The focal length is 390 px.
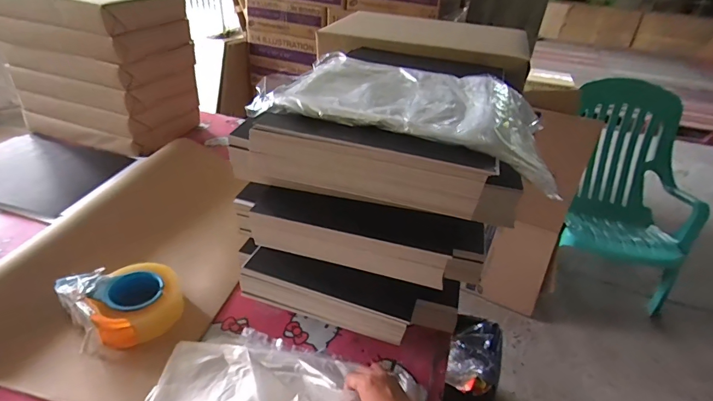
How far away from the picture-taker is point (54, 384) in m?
0.527

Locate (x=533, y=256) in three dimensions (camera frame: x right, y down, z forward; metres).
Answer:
(0.813, 0.257, 1.791)

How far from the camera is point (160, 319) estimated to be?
1.909 ft

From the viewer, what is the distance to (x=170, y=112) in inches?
42.38

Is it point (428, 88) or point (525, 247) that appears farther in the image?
point (525, 247)

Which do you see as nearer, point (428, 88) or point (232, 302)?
point (428, 88)

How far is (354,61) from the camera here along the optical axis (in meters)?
0.599

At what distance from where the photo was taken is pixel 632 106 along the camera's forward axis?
6.476 ft

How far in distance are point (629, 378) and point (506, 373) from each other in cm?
50.4

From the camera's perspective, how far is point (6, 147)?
1.010 metres

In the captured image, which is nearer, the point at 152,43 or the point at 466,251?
the point at 466,251

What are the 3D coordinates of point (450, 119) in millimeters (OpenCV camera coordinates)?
(105, -91, 438)

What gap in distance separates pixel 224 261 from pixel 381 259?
0.387 metres

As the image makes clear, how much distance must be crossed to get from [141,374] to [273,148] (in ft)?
1.264

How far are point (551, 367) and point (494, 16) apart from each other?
1.390 metres

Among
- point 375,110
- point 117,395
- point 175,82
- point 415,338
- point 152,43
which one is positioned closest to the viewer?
point 375,110

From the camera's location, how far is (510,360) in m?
1.534

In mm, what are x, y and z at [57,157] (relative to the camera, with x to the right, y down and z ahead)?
(-747, -107, 978)

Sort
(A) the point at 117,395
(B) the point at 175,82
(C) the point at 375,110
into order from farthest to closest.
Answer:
(B) the point at 175,82
(A) the point at 117,395
(C) the point at 375,110

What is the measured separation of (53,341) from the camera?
1.904 feet

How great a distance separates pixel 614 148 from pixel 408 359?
6.364 ft

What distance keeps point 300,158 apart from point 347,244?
0.126m

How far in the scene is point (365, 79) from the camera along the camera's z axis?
0.547m
